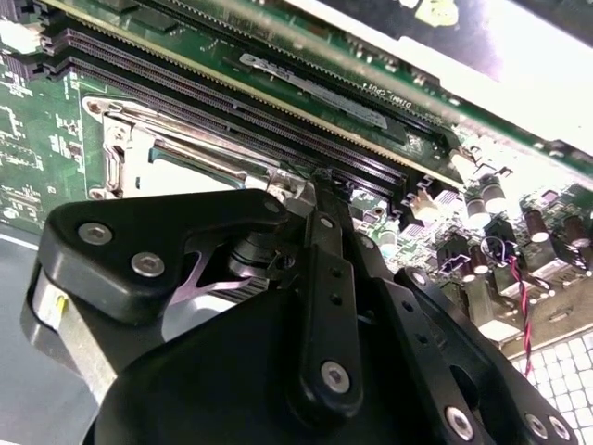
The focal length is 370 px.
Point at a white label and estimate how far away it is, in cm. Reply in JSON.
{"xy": [321, 93], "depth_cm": 11.1}
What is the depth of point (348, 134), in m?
0.099
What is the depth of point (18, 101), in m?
0.152
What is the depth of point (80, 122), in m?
0.155
